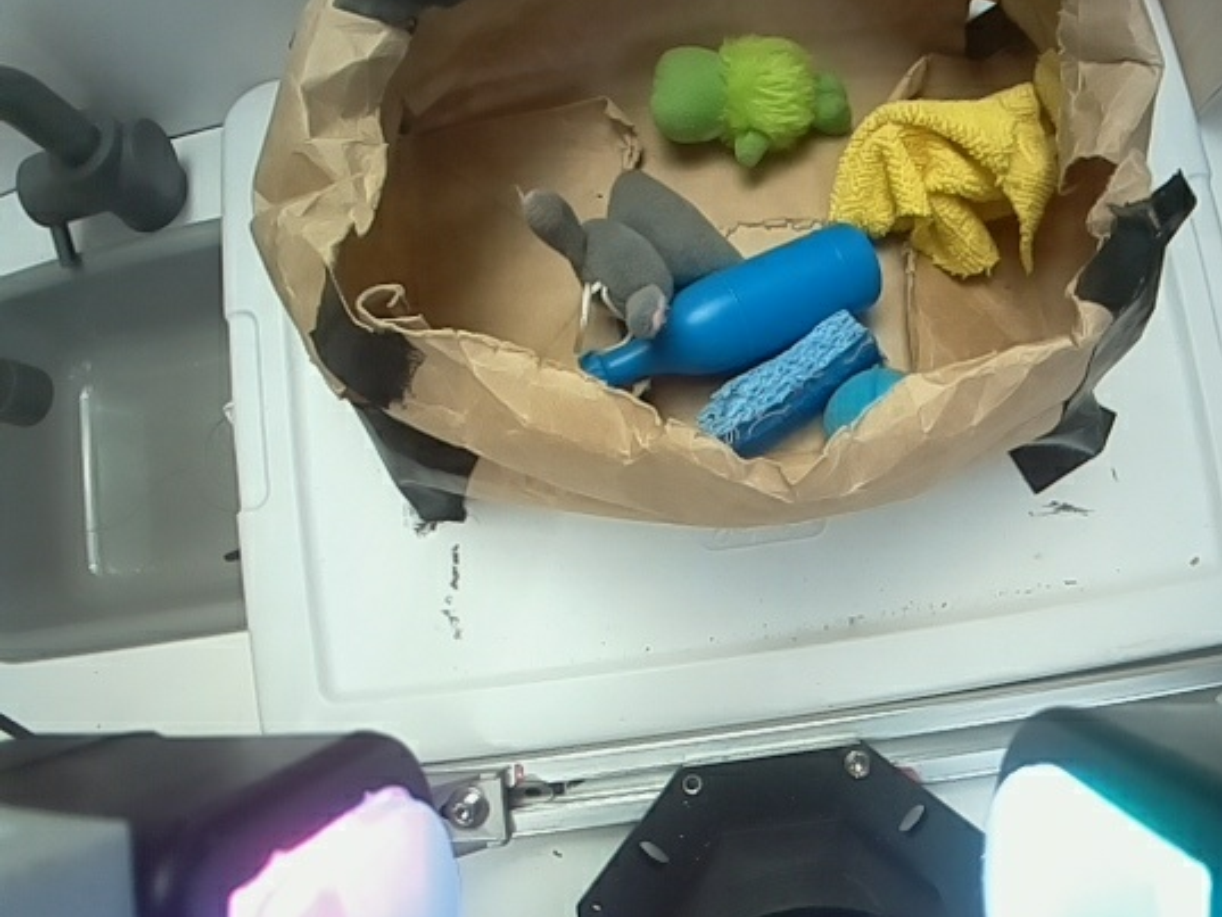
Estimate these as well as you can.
Q: What gripper opening do I need for the fuzzy lime-green plush animal @ (752,94)?
A: That'd be about 1.8 inches.
Q: The fuzzy lime-green plush animal @ (752,94) or the paper bag @ (351,219): which one is nearer the camera?
A: The paper bag, by the look of it.
Q: Distance of the fuzzy lime-green plush animal @ (752,94) relative to the paper bag @ (351,219)?
A: Roughly 6.1 inches in a straight line.
